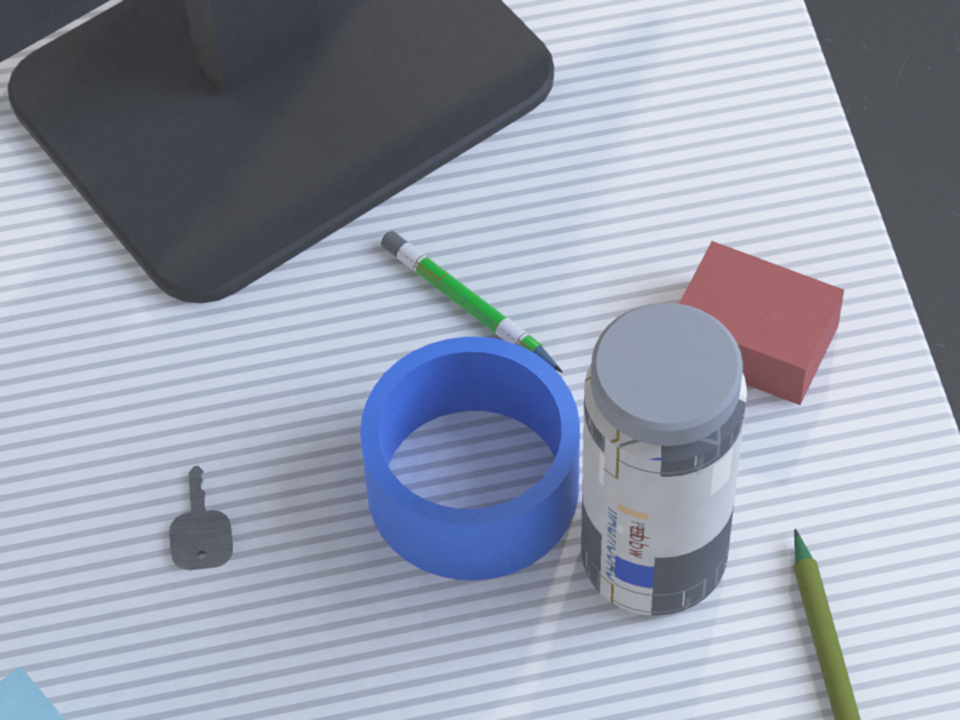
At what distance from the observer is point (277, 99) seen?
127.2 centimetres

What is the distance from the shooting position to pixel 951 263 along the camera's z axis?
7.097 feet

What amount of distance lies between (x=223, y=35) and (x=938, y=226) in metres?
1.060

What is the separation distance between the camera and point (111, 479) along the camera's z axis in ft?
3.857

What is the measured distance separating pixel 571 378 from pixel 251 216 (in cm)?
16.6

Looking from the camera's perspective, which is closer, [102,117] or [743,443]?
[743,443]

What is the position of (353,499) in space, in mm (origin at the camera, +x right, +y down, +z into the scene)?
(-54, 60, 1168)

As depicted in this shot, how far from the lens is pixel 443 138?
1258 mm

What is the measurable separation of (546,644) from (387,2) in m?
0.344

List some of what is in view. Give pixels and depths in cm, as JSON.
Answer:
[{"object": "pen", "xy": [463, 296], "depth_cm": 121.2}, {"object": "block", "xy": [768, 317], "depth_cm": 117.8}]

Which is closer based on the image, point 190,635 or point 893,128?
point 190,635

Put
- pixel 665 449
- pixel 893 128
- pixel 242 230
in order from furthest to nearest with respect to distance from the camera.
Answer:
pixel 893 128
pixel 242 230
pixel 665 449

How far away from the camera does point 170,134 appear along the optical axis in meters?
1.262

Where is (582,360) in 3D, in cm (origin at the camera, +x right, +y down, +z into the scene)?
(4.5, 0.0, 120.3)

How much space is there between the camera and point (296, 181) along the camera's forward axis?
1.246 m

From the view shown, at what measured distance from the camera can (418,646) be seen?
113.0cm

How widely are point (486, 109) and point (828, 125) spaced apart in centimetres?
15.9

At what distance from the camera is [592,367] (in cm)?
102.2
